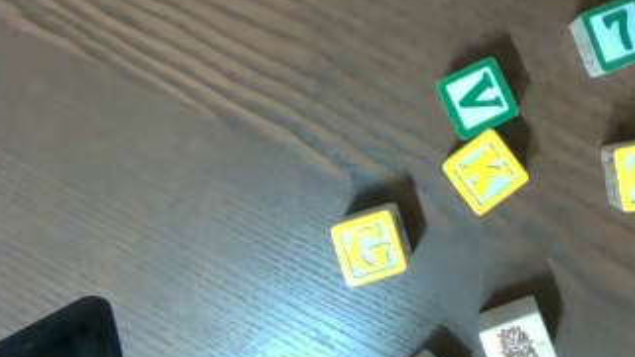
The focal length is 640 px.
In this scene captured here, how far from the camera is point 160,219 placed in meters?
0.362

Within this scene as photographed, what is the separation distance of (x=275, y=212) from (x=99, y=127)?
0.349 feet

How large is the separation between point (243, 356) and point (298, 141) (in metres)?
0.117

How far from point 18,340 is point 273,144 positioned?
0.259 meters

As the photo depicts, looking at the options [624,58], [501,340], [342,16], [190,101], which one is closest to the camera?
[624,58]

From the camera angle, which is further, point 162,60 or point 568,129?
point 162,60

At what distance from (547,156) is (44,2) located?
28.3 cm

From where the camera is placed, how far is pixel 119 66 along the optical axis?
1.184 ft

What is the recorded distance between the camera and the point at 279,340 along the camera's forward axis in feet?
1.158

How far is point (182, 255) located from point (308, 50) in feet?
0.419

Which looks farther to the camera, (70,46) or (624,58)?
(70,46)

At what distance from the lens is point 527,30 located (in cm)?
31.1

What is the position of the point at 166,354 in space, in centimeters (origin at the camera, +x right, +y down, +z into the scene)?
(-7.7, 9.2, 36.7)

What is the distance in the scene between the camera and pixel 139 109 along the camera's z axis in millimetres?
360

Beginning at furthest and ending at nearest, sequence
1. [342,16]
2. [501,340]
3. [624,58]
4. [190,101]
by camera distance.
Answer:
[190,101], [342,16], [501,340], [624,58]

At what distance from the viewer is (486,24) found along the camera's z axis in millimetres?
315

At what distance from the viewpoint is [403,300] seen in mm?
337

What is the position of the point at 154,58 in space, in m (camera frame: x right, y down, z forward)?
(-0.086, -0.065, 0.356)

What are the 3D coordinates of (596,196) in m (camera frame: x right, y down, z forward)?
(0.141, 0.010, 0.310)

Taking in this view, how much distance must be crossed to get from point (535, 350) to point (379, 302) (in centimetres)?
8.3

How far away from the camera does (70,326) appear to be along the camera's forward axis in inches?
3.82

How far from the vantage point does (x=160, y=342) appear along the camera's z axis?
36.7 centimetres

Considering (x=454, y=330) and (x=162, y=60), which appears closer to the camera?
(x=454, y=330)
